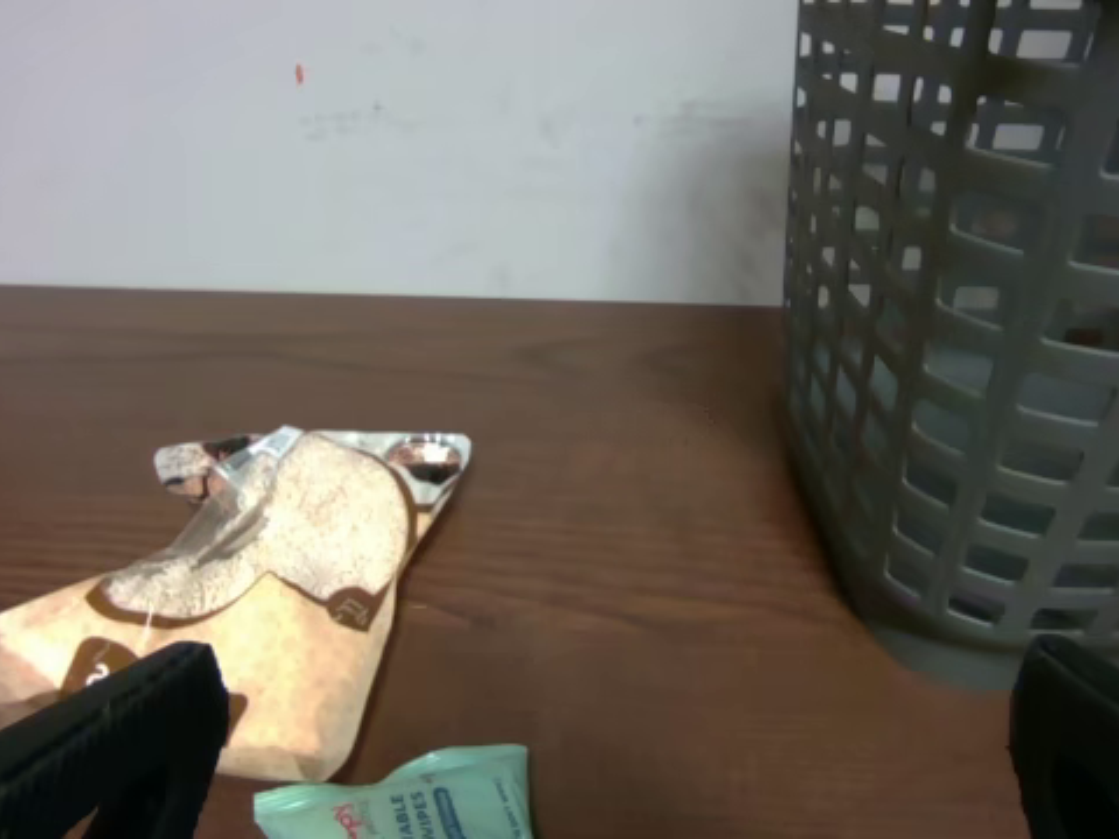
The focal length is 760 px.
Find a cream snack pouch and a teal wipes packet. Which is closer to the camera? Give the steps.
Cream snack pouch: pixel (266, 586), depth ≈ 30.9 cm
Teal wipes packet: pixel (453, 795), depth ≈ 22.6 cm
Compare the depths: 22.6 < 30.9
Answer: teal wipes packet
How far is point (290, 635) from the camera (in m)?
0.295
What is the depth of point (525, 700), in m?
0.292
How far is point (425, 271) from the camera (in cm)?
60.6
